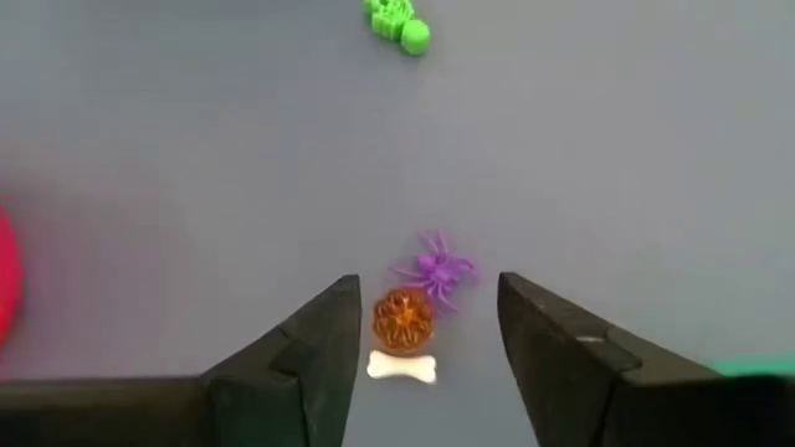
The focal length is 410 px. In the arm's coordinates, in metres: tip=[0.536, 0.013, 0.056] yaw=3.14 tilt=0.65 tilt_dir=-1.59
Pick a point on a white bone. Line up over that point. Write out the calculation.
White bone: pixel (385, 366)
Where the gripper would land: (422, 305)
Error right in the picture: about -0.014 m
Error up in the picture: about -0.022 m
Picture right, in the arm's axes = (cos(yaw), sin(yaw)) = (cos(3.14), sin(3.14)) = (-1.000, 0.002)
Picture up, in the arm's axes = (-sin(yaw), cos(yaw)) = (-0.002, -1.000)
Move = error right * picture right + error up * picture up = -0.014 * (-1.000, 0.002) + (-0.022) * (-0.002, -1.000) = (0.014, 0.022) m
New position = tip + move = (0.536, 0.013) + (0.014, 0.022) = (0.550, 0.035) m
Length of the move = sqrt(0.014^2 + 0.022^2) = 0.026 m
Lined up before the move (within 0.02 m)? 0.026 >= 0.02, so no
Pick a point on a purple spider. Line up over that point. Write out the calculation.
Purple spider: pixel (437, 275)
Where the gripper would land: (422, 305)
Error right in the picture: about 0.007 m
Error up in the picture: about 0.013 m
Picture right, in the arm's axes = (cos(yaw), sin(yaw)) = (cos(3.14), sin(3.14)) = (-1.000, 0.002)
Picture up, in the arm's axes = (-sin(yaw), cos(yaw)) = (-0.002, -1.000)
Move = error right * picture right + error up * picture up = 0.007 * (-1.000, 0.002) + 0.013 * (-0.002, -1.000) = (-0.007, -0.013) m
New position = tip + move = (0.536, 0.013) + (-0.007, -0.013) = (0.529, 0.000) m
Length of the move = sqrt((-0.007)^2 + (-0.013)^2) = 0.015 m
Lined up before the move (within 0.02 m)? 0.015 < 0.02, so yes
